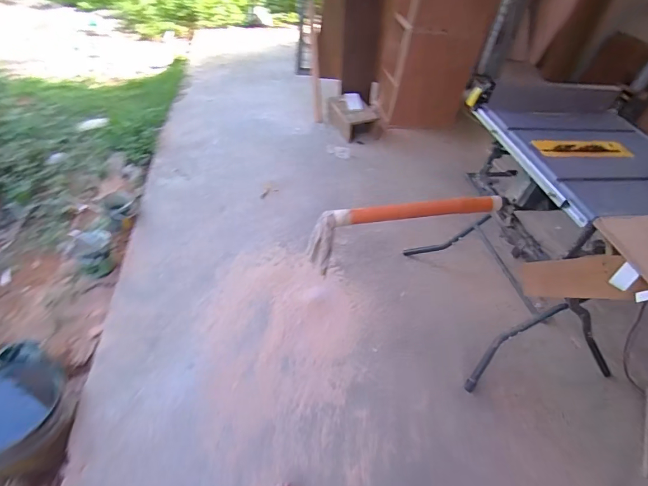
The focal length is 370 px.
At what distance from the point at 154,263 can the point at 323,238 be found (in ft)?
3.428

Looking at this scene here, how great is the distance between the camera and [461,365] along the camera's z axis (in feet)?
5.297

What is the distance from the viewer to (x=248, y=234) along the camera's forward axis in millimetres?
2112

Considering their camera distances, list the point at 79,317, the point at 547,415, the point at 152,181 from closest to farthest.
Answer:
the point at 547,415, the point at 79,317, the point at 152,181

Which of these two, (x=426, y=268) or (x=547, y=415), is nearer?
(x=547, y=415)

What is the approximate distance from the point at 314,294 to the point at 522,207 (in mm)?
997

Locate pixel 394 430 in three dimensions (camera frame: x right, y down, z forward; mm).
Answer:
(268, 717, 1426)

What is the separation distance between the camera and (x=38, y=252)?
2103 millimetres

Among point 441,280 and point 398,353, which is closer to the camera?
point 398,353

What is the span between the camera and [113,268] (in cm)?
201.3

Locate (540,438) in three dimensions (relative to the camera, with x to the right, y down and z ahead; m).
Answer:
(0.882, 0.798, 1.523)

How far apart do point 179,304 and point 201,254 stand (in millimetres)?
337

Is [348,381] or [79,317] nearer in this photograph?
[348,381]

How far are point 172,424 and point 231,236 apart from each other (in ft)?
3.389

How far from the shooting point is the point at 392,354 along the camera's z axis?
166.3 centimetres

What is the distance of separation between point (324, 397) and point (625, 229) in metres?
1.347

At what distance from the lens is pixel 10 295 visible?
193.3cm

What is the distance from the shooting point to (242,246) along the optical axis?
203.9cm

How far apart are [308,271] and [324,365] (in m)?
0.542

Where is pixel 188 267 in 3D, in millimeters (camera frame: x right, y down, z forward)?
(-695, 128, 1920)

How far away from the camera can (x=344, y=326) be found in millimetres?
1741

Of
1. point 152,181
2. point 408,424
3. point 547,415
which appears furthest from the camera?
point 152,181

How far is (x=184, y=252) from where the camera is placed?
2.020 meters
